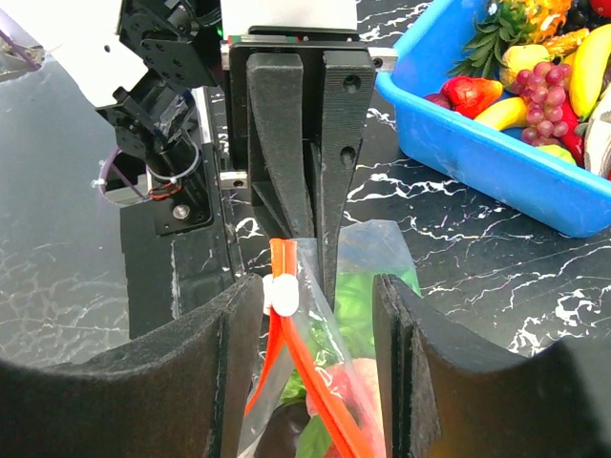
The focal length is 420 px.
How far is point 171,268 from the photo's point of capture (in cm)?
48.5

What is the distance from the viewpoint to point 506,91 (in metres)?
0.52

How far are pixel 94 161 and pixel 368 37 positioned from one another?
0.43m

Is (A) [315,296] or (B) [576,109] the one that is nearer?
(A) [315,296]

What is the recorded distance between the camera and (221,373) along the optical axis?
0.334 ft

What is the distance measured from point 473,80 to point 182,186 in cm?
38.3

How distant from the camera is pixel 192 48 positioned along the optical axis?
0.27 metres

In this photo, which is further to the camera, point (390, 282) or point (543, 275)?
point (543, 275)

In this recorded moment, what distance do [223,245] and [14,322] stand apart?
24.2cm

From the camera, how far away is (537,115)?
447 mm

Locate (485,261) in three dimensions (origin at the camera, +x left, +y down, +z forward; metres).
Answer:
(-0.199, 0.036, 0.442)

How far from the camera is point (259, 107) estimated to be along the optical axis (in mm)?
175

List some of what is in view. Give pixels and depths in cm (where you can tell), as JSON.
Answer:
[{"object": "zipper", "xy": [318, 389]}, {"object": "white slider", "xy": [281, 295], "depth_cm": 16.2}]

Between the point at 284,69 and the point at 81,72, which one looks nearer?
the point at 284,69

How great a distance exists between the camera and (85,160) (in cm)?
58.0

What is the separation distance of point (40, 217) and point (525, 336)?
587mm

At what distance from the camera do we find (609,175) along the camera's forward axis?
419 mm

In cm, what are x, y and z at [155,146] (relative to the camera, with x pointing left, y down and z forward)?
(15.8, -8.7, 45.3)
